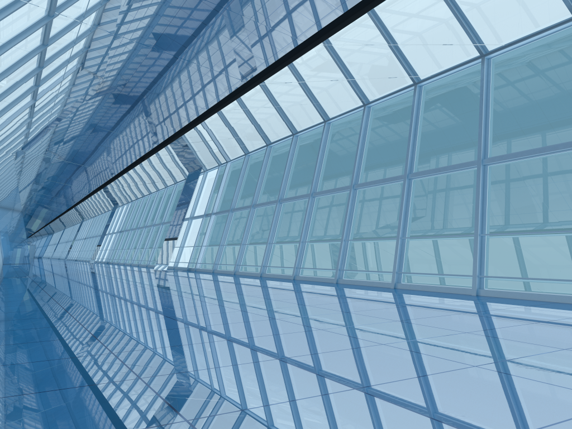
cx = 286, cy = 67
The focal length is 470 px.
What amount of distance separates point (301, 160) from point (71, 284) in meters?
30.4

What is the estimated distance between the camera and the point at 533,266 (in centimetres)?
4819

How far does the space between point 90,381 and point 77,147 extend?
1325cm

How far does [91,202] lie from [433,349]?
97.6 feet

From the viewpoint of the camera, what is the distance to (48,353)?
12.7ft

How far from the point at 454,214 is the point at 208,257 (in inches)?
1003

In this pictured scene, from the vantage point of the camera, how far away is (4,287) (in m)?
11.6

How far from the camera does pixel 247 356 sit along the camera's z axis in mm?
3633

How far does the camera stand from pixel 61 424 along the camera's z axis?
227 cm

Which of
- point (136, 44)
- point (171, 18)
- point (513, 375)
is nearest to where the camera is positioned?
point (513, 375)

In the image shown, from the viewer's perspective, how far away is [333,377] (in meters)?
2.99

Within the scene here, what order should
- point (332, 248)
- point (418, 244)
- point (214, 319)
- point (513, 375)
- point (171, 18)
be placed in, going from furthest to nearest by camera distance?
point (418, 244) → point (332, 248) → point (171, 18) → point (214, 319) → point (513, 375)

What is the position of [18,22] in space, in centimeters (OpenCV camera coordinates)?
(-436, -73, 771)

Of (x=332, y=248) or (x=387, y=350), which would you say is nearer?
(x=387, y=350)

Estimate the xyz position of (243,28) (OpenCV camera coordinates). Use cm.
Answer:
(-60, -56, 676)

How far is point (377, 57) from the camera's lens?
833 cm

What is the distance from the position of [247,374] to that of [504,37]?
7.46 metres

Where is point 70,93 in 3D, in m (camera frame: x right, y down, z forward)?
(-4.79, 0.59, 10.48)

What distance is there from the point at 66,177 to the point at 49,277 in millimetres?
5274

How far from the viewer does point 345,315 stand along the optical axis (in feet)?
18.9

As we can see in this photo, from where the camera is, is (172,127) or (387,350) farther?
(172,127)

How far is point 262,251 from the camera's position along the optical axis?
117ft

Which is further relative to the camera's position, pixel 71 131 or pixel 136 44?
pixel 71 131
